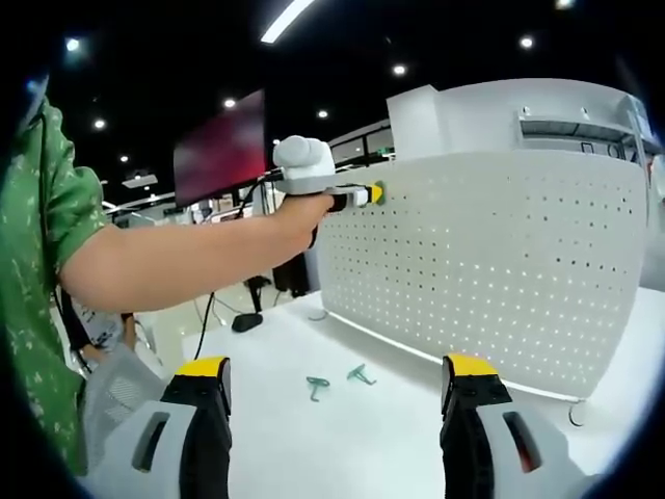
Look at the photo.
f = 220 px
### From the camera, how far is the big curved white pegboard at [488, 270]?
10.4 in

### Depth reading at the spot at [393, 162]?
13.8 in

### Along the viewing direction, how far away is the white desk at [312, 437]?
9.4 in

